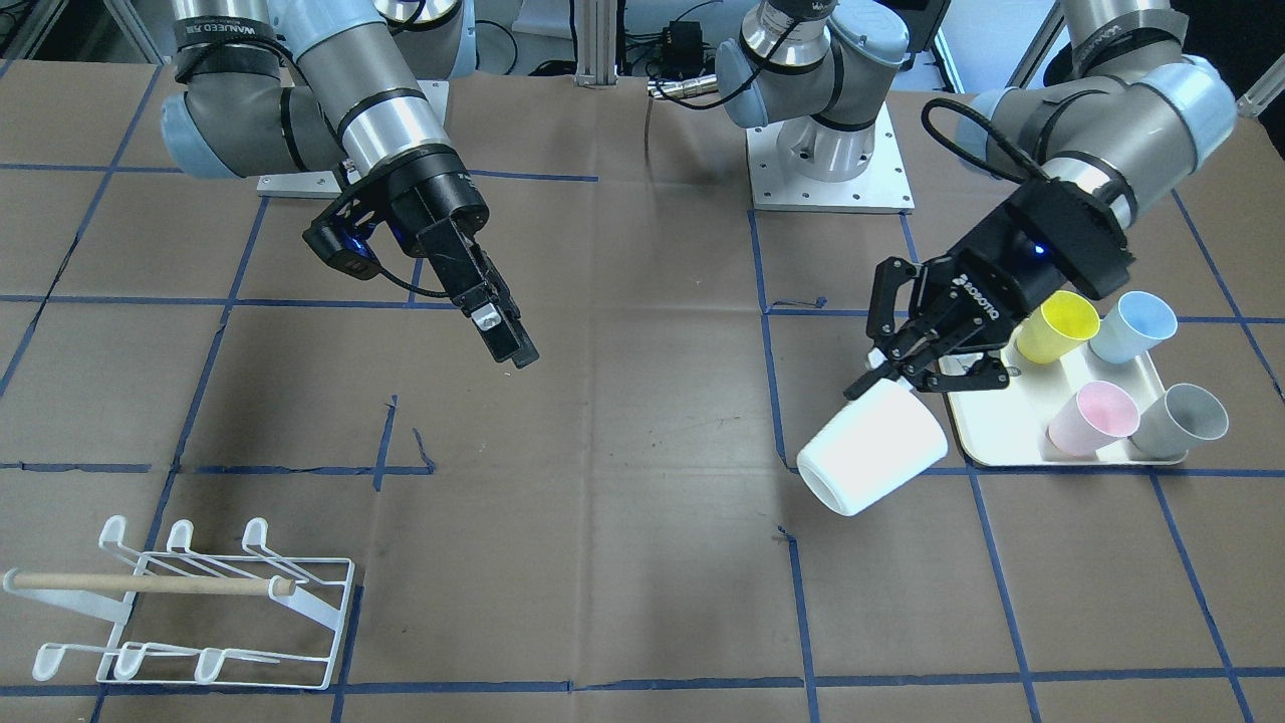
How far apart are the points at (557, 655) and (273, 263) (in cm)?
67.2
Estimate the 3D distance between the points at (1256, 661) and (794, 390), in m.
0.585
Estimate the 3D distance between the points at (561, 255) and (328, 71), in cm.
50.2
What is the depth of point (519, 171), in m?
1.095
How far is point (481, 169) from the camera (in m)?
1.088
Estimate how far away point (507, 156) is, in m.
1.104
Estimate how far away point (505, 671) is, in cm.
73.9
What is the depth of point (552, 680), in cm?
73.5
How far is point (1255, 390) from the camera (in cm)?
96.0
